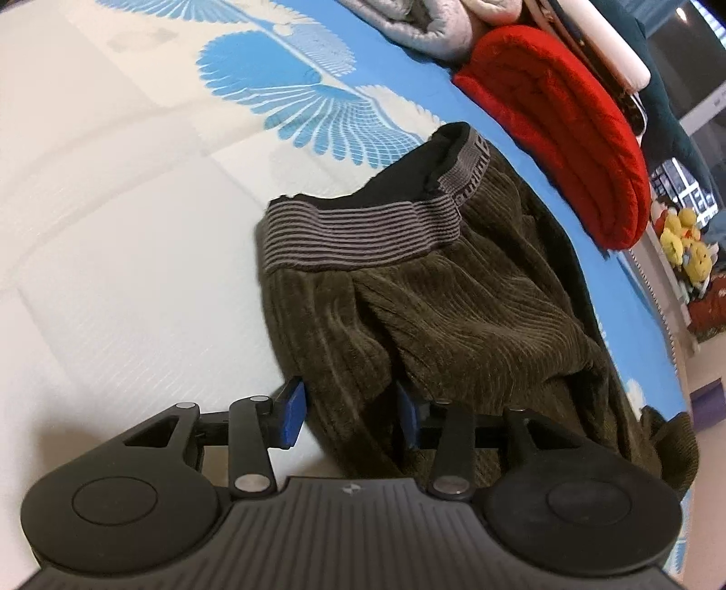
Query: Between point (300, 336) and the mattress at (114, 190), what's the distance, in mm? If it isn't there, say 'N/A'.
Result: 136 mm.
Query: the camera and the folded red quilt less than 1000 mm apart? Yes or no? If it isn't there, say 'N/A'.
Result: Yes.
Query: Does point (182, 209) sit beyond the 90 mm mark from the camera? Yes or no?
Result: Yes.
